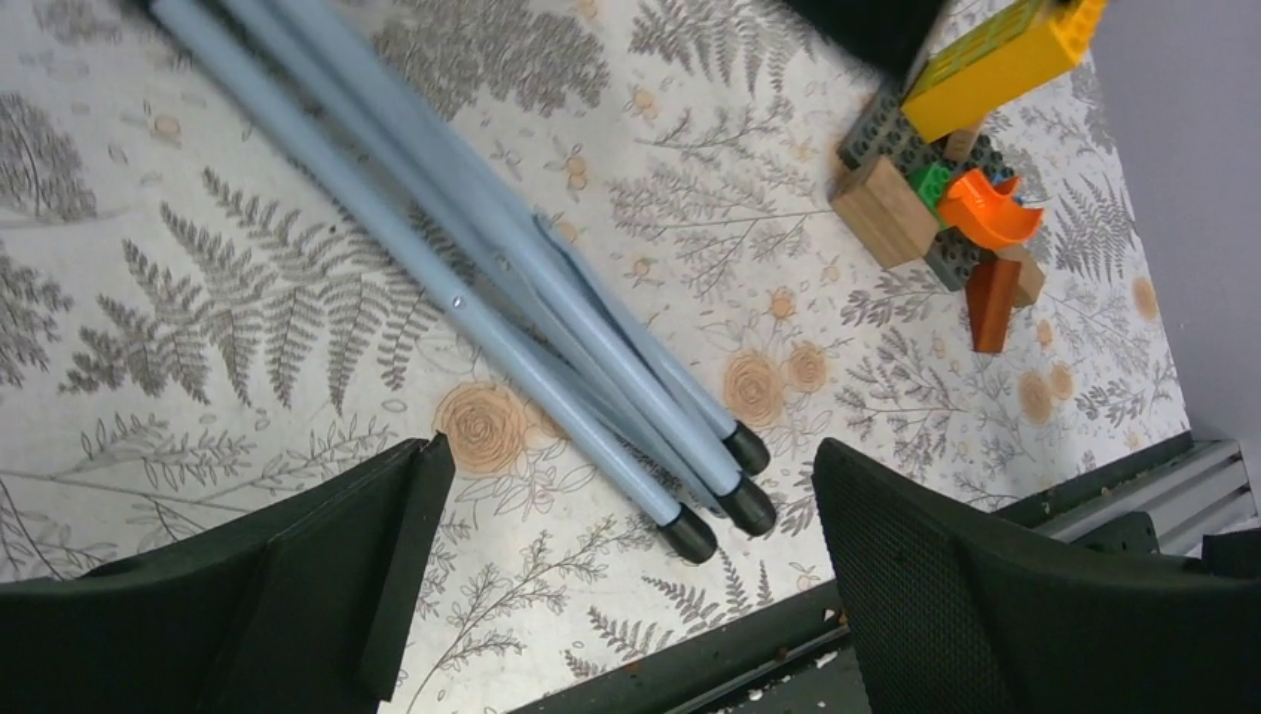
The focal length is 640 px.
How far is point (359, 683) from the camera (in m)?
0.104
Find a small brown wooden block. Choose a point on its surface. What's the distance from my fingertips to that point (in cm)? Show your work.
Where the fingertips would meet: pixel (624, 444), depth ≈ 14.9 cm
Small brown wooden block: pixel (878, 204), depth ≈ 37.2 cm
Ahead = object depth - fingertip depth = 37.2 - 14.9 = 22.3 cm
Right of the fingertips ≈ 14.5 cm
Down from the fingertips ≈ -11.2 cm
Distance = √(ahead² + right² + down²) = √(22.3² + 14.5² + (-11.2)²) = 28.9 cm
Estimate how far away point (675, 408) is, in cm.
26.5
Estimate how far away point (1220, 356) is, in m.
0.608
